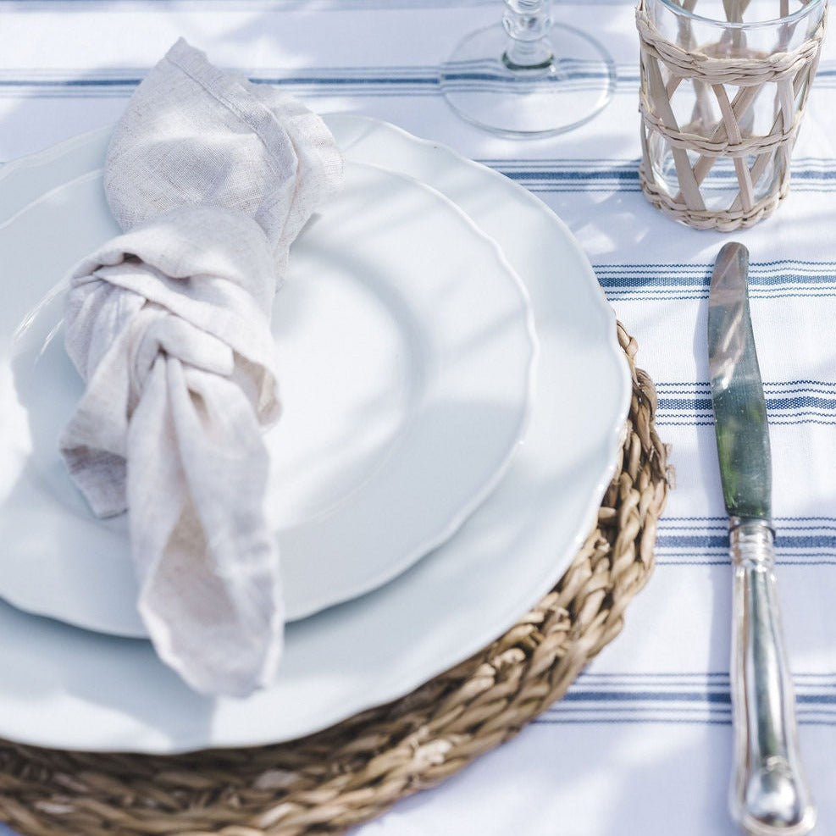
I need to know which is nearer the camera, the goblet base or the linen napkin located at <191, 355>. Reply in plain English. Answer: Looking at the goblet base and the linen napkin located at <191, 355>, the camera sits closer to the linen napkin.
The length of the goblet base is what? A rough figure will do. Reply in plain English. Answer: The span of the goblet base along its longest direction is 74 millimetres.
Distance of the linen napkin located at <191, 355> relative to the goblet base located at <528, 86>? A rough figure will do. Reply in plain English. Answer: The straight-line distance between the goblet base located at <528, 86> and the linen napkin located at <191, 355> is 260 millimetres.
